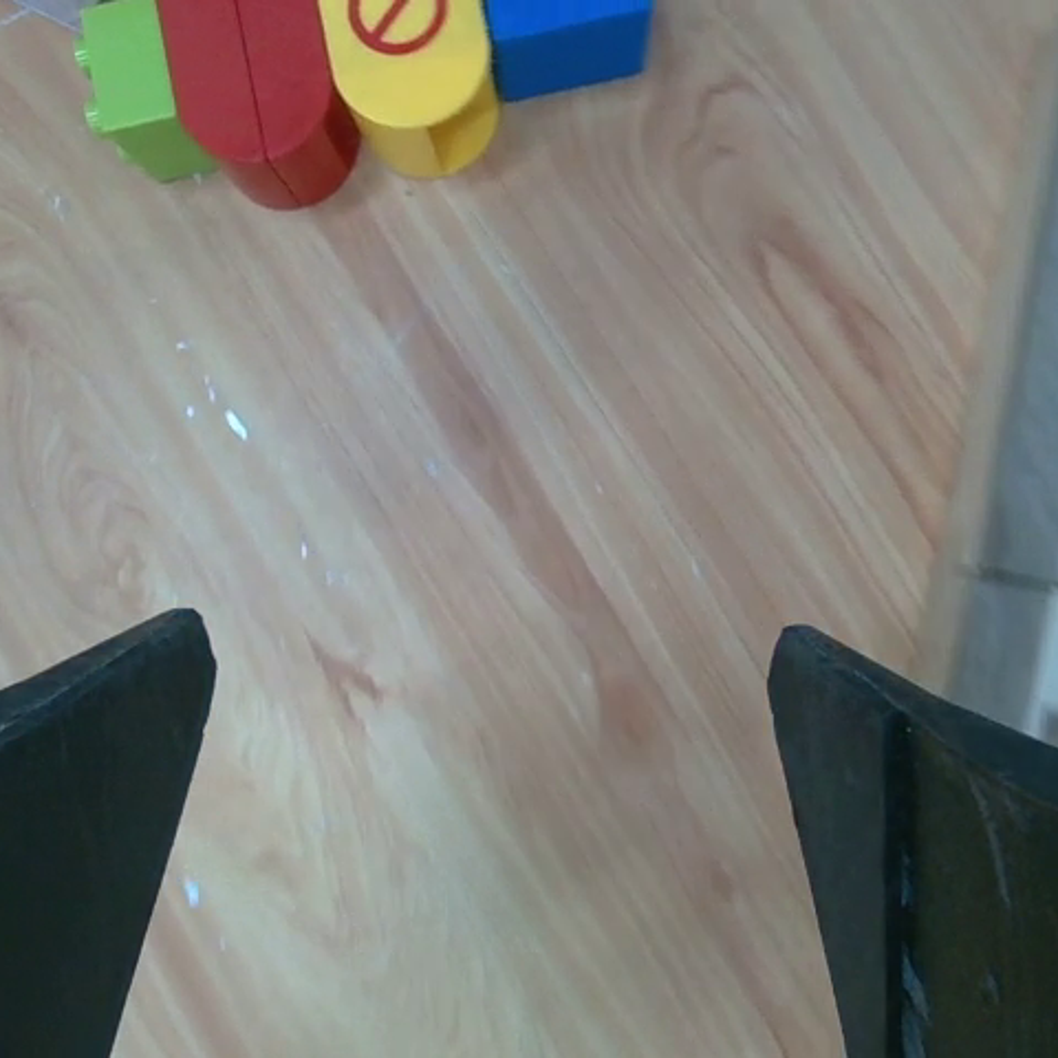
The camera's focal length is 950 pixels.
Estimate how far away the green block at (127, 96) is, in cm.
23.5
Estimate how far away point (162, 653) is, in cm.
12.8
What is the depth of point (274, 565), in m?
0.25
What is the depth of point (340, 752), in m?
0.25
